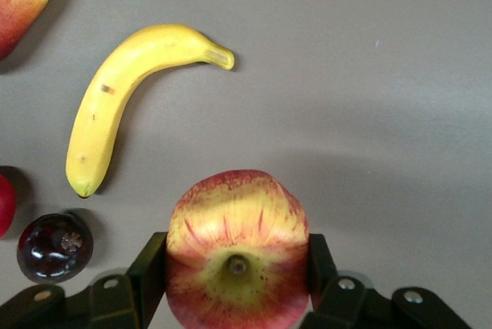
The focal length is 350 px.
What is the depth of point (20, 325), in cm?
9.2
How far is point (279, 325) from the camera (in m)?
0.139
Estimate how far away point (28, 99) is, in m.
0.331
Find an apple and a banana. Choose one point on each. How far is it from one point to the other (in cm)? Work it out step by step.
Apple: pixel (237, 232), depth ≈ 13.7 cm
Banana: pixel (160, 47), depth ≈ 29.2 cm
Difference across the image ≈ 13.3 cm
Depth difference = 29.2 - 13.7 = 15.5 cm
Straight-line distance = √(difference across the image² + depth difference²) = √(13.3² + 15.5²) = 20.4 cm
